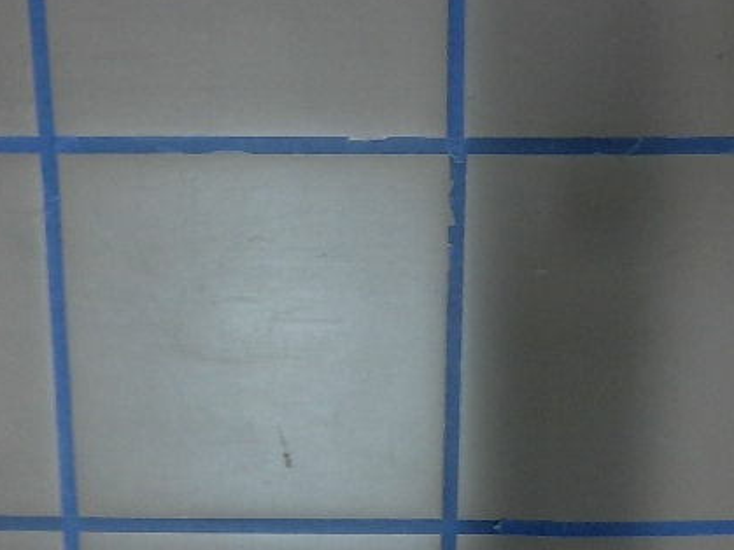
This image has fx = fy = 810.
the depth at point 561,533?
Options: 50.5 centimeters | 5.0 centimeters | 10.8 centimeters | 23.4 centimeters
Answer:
50.5 centimeters
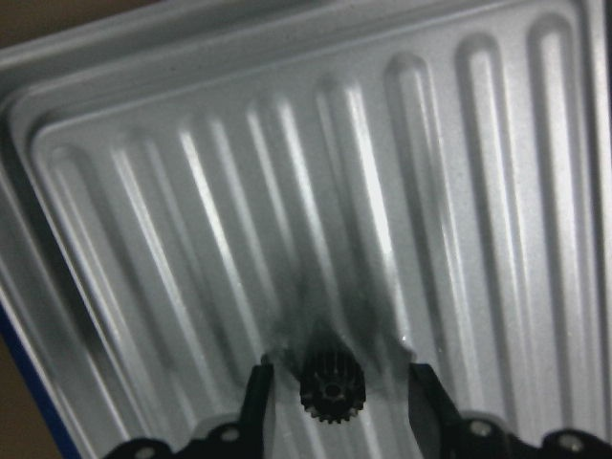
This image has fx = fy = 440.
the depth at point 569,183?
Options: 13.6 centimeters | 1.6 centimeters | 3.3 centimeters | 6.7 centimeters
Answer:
13.6 centimeters
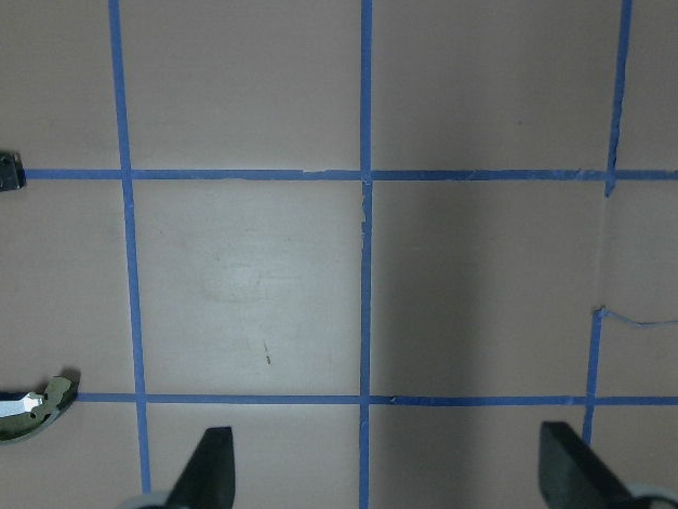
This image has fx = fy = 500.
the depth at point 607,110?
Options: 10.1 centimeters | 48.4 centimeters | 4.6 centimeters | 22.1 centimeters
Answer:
48.4 centimeters
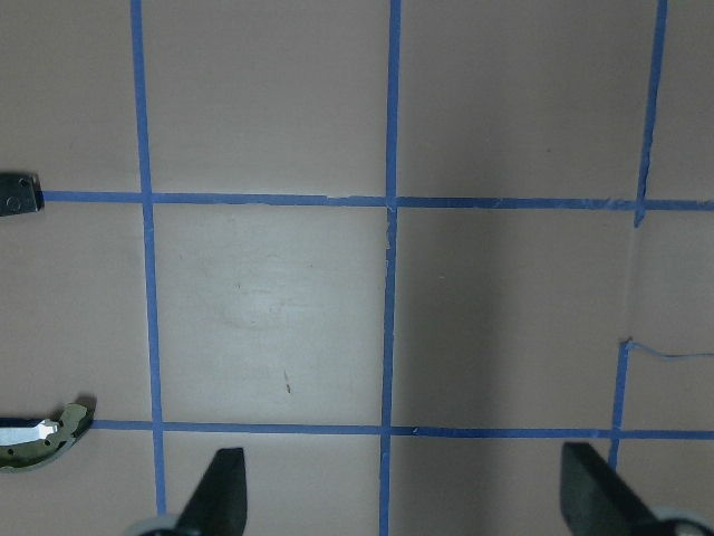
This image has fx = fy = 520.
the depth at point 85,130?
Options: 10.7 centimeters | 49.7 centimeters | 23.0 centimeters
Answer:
49.7 centimeters
